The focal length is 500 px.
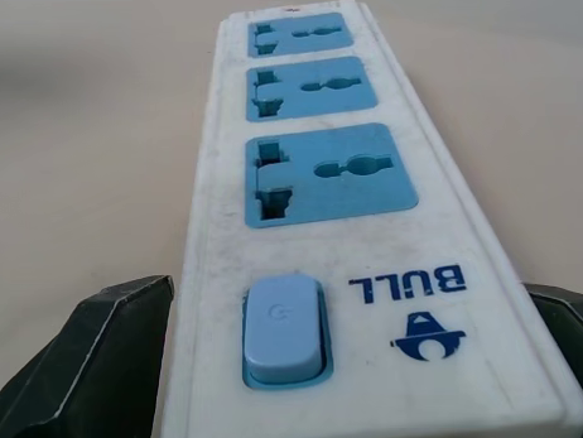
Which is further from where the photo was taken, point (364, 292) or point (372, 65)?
point (372, 65)

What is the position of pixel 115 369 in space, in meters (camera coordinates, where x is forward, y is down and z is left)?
(0.070, 0.022, 0.025)

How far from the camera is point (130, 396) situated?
7.5cm

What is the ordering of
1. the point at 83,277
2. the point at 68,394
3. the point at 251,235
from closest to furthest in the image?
1. the point at 68,394
2. the point at 251,235
3. the point at 83,277

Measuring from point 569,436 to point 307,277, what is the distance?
40 millimetres

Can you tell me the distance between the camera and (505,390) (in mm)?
62

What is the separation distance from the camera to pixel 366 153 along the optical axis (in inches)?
4.16

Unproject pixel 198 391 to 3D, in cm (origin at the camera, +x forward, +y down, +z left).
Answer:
(6.5, 2.3, 1.2)

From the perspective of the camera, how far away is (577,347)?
0.237 feet

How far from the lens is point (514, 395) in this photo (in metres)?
0.062

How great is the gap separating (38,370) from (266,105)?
85 millimetres

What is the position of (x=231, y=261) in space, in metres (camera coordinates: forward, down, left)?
(0.084, 0.007, 0.010)

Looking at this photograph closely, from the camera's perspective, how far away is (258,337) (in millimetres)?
68

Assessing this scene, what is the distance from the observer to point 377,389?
6.4 centimetres

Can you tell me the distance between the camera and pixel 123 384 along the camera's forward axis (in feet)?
0.237

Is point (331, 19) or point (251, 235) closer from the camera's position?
point (251, 235)

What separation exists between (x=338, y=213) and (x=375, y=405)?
3.8 centimetres

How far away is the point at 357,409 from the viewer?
0.205 ft

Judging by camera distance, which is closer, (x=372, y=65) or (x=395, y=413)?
(x=395, y=413)

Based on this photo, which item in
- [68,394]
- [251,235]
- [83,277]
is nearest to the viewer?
[68,394]

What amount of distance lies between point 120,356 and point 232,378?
0.019 meters
